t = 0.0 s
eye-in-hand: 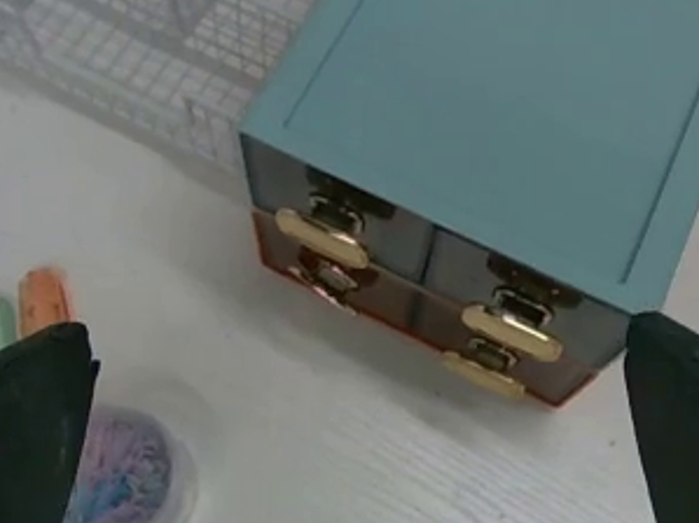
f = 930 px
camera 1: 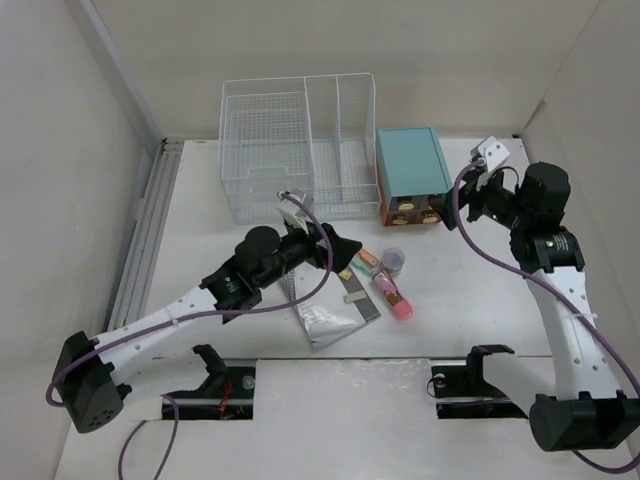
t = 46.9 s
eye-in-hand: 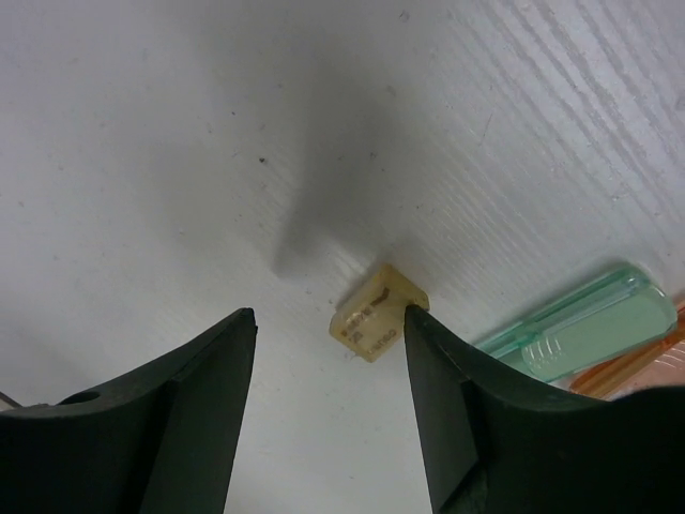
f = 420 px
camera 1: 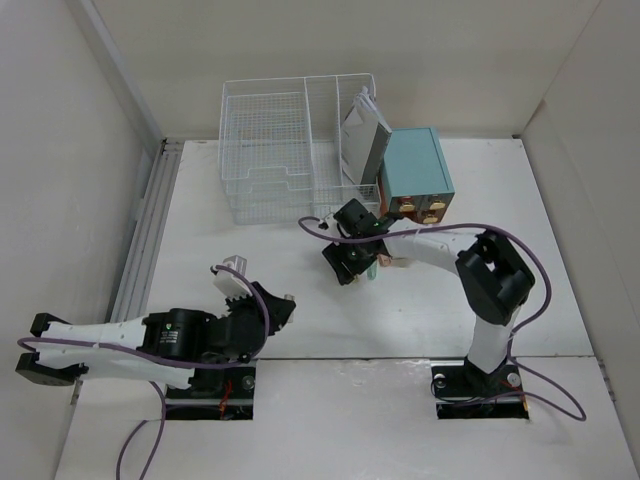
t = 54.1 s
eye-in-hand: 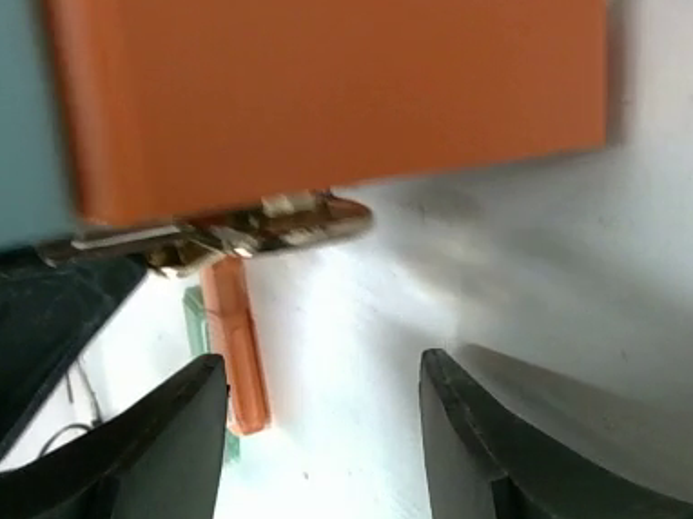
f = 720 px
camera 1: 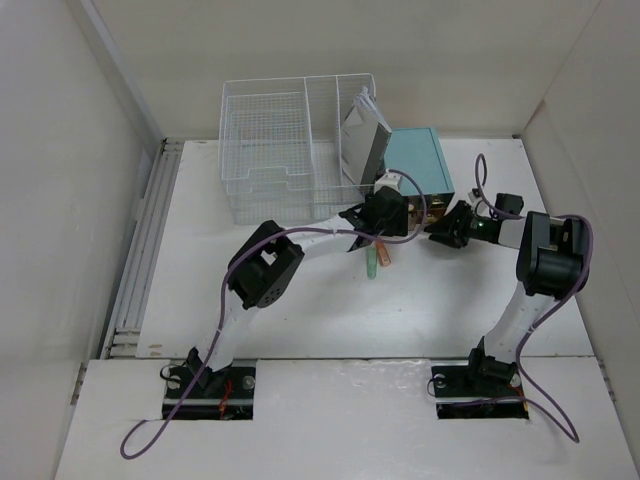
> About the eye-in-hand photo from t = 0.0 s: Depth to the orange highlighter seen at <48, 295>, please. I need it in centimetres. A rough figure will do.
46
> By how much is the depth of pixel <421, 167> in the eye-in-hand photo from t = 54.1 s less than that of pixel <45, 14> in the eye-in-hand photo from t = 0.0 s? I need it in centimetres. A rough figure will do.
44
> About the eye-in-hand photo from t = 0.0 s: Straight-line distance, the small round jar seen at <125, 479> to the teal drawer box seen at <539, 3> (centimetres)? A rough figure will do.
26
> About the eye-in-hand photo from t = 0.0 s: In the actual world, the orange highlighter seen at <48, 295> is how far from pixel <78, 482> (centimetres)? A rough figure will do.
10
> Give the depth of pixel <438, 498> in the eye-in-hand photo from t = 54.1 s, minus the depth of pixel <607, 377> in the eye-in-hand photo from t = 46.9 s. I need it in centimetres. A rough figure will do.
-3
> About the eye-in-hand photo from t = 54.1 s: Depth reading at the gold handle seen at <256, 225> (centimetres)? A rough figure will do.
11
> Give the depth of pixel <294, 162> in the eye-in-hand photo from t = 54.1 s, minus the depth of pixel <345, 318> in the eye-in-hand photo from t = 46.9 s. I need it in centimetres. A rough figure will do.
-8
